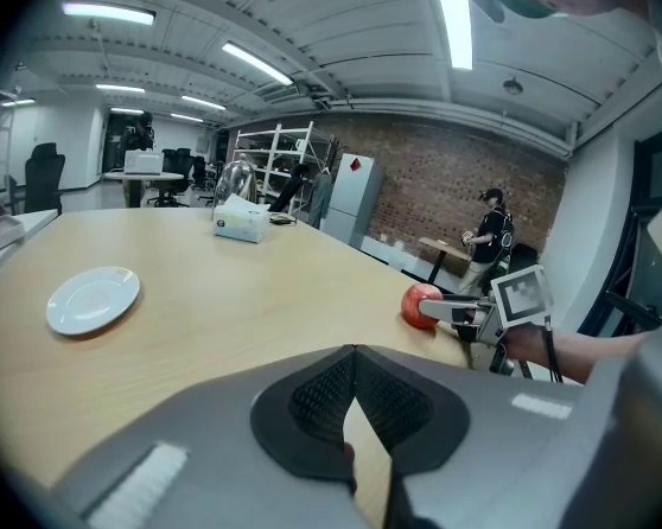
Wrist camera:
Point (x=390, y=170) is how far from the camera, in meters? Answer in JSON. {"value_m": 2.60}
Range to the apple at pixel (x=419, y=307), in meters? Answer in JSON. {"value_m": 0.29}
What's the distance to point (x=409, y=170) from the camera position, in meters? Answer in JSON. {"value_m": 2.42}
Is the distance from the camera to point (x=306, y=158) smaller than the distance from the camera to point (x=431, y=159)? Answer in JSON. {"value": false}
How far into the scene is point (x=269, y=165), counting from the camera, in meters? Answer in JSON. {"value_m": 3.34}
How far from the camera would you say point (x=307, y=211) is, in meters? Answer in JSON. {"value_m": 3.38}
How far away does point (x=507, y=318) sit from the point where this was shot, in meters? Answer in JSON. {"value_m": 0.16}
